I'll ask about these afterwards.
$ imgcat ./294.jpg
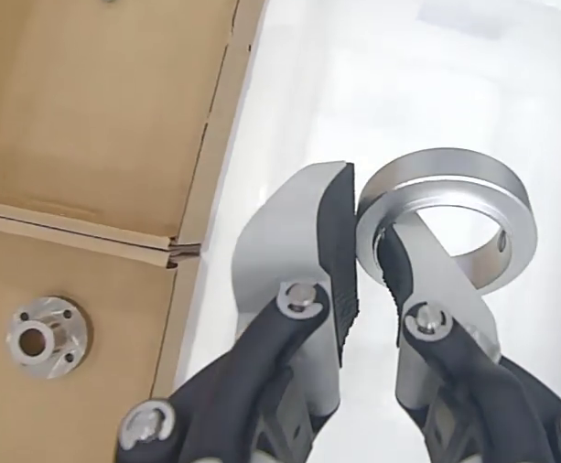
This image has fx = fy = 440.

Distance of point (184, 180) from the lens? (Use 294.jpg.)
roughly 337 millimetres
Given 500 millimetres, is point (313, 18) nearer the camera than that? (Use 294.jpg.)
yes
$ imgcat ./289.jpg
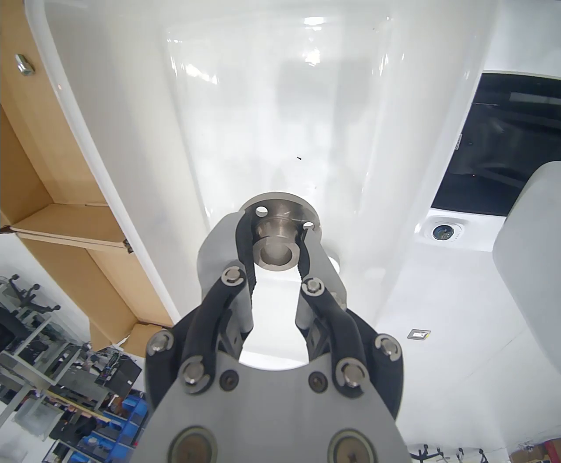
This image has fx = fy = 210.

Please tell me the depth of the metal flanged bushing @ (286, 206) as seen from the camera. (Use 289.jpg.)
roughly 123 millimetres
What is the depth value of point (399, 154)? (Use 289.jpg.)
roughly 174 millimetres
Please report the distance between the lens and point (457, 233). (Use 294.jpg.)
roughly 319 millimetres
